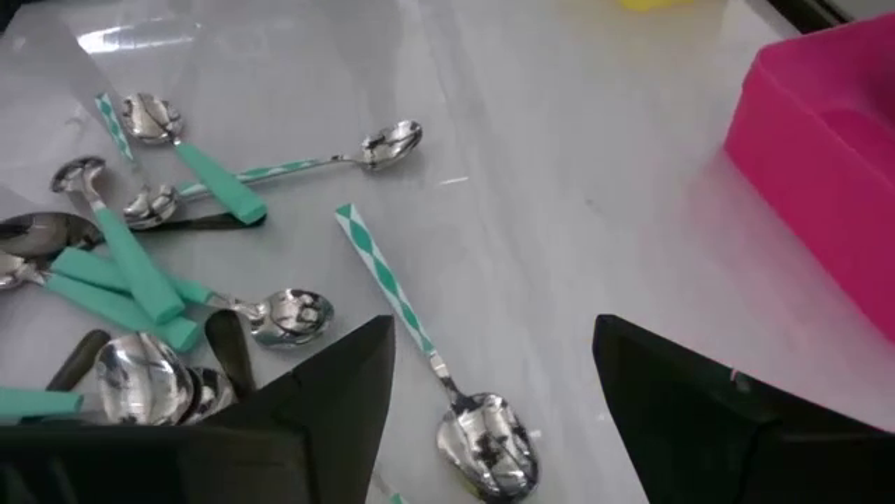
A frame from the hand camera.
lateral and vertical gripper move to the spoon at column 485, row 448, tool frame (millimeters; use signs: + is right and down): 6, 100
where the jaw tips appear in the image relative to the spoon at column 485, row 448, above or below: above
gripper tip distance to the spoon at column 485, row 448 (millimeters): 120
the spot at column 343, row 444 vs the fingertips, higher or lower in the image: lower
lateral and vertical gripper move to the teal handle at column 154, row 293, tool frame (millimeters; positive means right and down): -181, 56
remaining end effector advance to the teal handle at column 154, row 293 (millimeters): 138
